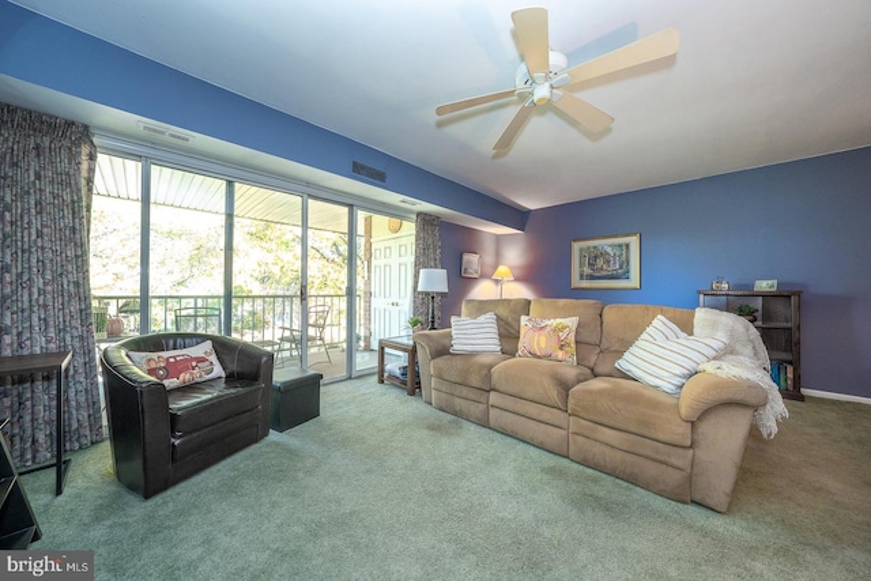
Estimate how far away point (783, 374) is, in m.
3.52
